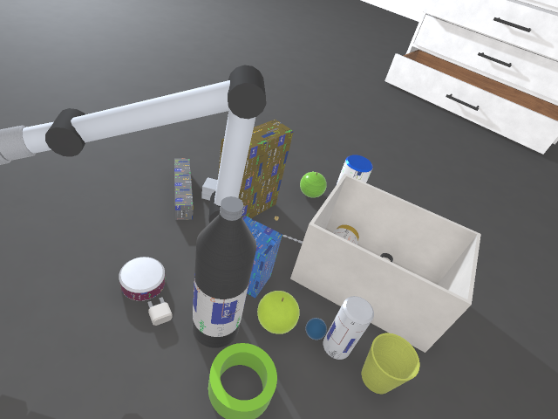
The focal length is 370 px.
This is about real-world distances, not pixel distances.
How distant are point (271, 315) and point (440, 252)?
16.26 inches

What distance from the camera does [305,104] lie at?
1433mm

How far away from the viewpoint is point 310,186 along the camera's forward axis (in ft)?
3.220

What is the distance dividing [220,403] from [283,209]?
20.28 inches

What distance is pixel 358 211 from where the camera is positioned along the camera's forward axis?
86.9cm

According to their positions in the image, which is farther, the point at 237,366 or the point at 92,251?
the point at 92,251

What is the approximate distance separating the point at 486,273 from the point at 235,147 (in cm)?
70.7

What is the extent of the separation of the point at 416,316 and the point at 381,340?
0.090m

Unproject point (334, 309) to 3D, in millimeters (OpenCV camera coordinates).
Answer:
(113, 206, 773)

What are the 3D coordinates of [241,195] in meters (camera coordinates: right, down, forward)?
(-0.085, -0.032, 0.822)

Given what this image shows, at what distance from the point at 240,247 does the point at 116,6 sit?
1.894 meters

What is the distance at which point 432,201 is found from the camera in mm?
1118

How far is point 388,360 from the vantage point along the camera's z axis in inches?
26.99

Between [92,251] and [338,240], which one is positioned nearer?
[338,240]

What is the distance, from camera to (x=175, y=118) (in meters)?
0.607

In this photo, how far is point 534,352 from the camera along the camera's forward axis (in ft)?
2.596

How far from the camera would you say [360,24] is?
7.866 ft

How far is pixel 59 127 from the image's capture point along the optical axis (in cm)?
61.2

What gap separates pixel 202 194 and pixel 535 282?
85.5cm

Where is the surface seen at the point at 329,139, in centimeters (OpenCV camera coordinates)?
(16.9, -23.9, 127.3)
